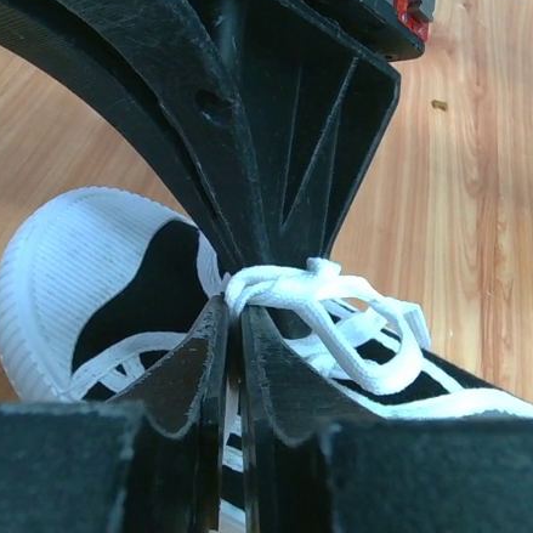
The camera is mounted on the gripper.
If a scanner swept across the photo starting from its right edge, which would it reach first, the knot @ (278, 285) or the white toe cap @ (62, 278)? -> The knot.
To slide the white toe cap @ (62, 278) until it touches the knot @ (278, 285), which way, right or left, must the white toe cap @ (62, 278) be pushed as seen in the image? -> Right.
